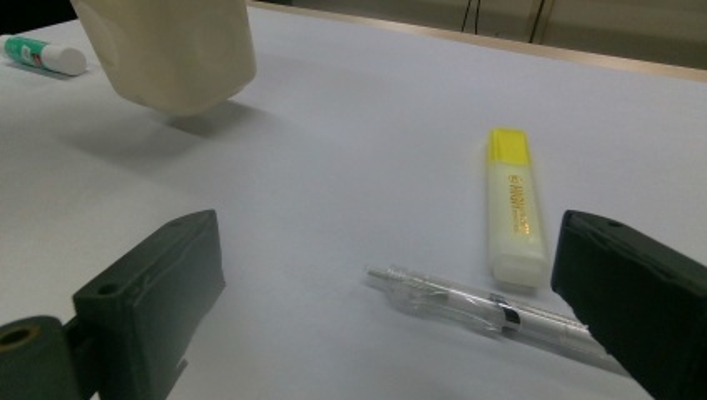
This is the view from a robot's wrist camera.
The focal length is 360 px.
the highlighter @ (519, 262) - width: 2.2cm
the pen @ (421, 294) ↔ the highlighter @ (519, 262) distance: 4.5cm
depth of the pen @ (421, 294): 15.2cm
